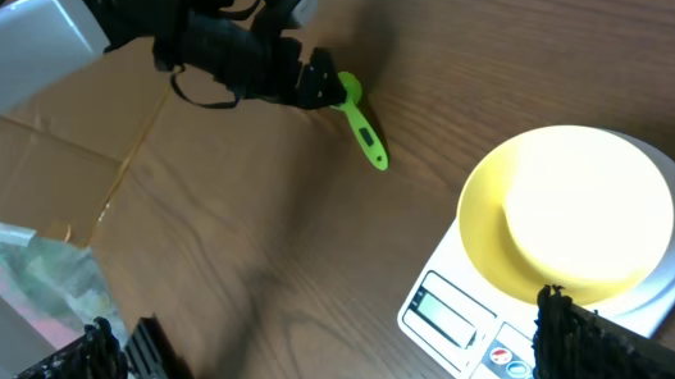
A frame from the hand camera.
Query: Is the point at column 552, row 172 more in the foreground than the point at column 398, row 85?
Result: Yes
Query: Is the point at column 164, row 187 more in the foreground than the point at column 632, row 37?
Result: No
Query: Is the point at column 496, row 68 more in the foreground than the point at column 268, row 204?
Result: Yes
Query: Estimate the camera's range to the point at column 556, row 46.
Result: It's about 39.0 centimeters away.
